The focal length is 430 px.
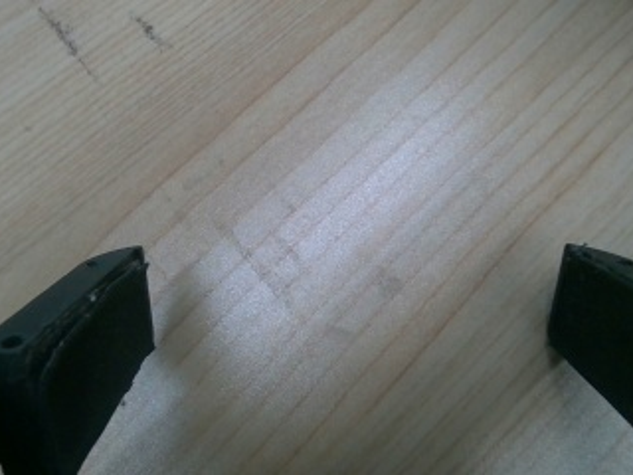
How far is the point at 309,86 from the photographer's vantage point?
116mm

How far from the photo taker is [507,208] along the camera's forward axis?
0.105 metres

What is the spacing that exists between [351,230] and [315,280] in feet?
0.049

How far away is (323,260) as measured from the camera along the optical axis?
104 millimetres

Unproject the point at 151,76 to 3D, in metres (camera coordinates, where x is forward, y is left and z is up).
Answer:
(0.119, 0.047, 0.046)

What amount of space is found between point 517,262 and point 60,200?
11.6cm

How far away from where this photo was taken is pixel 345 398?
96mm

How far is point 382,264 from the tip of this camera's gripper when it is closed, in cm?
1.3

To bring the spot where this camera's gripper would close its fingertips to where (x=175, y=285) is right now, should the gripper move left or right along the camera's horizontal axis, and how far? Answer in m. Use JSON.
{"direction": "left", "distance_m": 0.041}

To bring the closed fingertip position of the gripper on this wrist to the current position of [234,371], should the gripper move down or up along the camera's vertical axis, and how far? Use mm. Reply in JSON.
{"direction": "down", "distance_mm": 24}

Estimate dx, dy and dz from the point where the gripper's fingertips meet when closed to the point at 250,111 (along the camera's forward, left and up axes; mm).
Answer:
(2, 24, 40)

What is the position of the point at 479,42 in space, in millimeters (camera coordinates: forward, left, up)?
(117, -44, 53)

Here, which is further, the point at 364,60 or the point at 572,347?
the point at 364,60

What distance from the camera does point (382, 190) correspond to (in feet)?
0.353

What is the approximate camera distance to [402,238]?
10.4cm

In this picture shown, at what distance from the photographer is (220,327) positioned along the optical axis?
0.101 meters

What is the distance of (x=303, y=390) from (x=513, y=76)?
9.6 centimetres

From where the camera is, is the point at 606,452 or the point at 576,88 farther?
the point at 576,88

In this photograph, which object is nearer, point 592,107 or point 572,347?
point 572,347

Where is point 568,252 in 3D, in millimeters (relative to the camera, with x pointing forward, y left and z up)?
(82, -47, -3)

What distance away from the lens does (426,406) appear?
9.5 cm

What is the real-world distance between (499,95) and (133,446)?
12.4 cm

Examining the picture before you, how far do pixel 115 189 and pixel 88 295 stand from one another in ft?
0.174

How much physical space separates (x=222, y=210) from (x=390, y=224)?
42mm

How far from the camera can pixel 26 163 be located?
114mm
